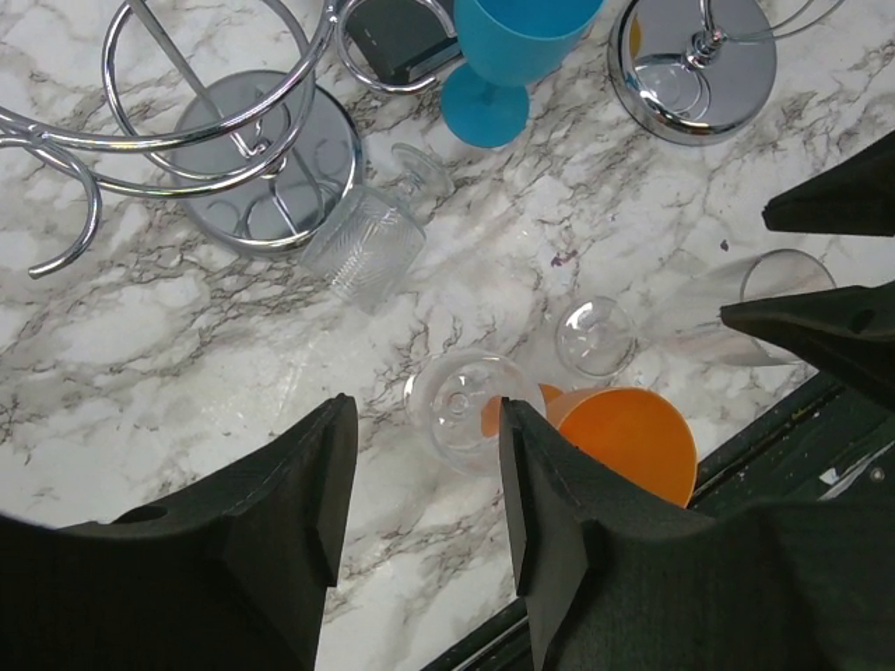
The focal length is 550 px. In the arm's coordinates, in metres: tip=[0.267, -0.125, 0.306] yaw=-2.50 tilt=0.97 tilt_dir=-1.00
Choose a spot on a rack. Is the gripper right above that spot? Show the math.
Rack: at (252, 196)
Spot straight below the gripper: (402, 401)
Offset right in the picture ≈ -0.115 m
Offset up in the picture ≈ 0.153 m
Picture right, in the arm's axes = (cos(yaw), sin(yaw)) = (cos(-2.50), sin(-2.50)) = (-0.801, -0.598)
Picture up, in the arm's axes = (-sin(yaw), cos(yaw)) = (0.598, -0.801)
Move = offset right × picture right + offset up × picture up = -0.115 × (-0.801, -0.598) + 0.153 × (0.598, -0.801) = (0.184, -0.054) m
Goal = tip + move = (0.267, -0.125) + (0.184, -0.054) = (0.451, -0.179) m
Distance to move = √(0.184² + (-0.054)²) = 0.192 m
Lined up (within 0.02 m)? 0.192 ≥ 0.02, so no
